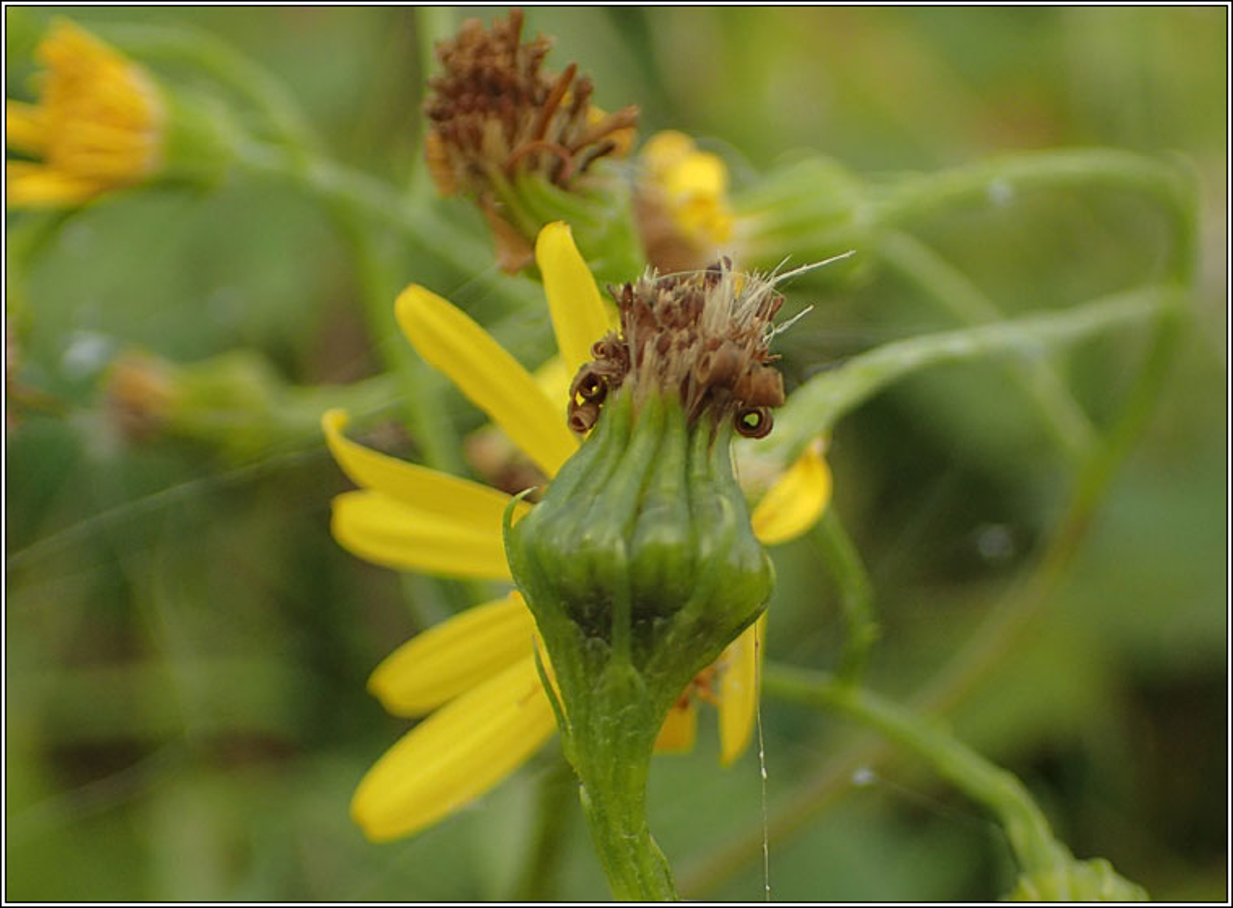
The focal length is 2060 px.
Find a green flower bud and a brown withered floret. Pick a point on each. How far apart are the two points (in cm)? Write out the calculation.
Green flower bud: at (648, 536), depth ~ 5.2 cm
Brown withered floret: at (690, 349), depth ~ 5.5 cm
Difference in the image plane ~ 0.5 cm
Depth difference = 5.5 - 5.2 = 0.3 cm
Total distance = sqrt(difference in the image plane**2 + depth difference**2) = sqrt(0.5**2 + 0.3**2) = 0.6 cm
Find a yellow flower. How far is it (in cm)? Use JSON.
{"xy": [469, 545], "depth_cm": 6.8}
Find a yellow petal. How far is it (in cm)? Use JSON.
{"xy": [415, 480], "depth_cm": 6.6}
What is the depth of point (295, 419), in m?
0.09
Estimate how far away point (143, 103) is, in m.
0.08
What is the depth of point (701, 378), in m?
0.06
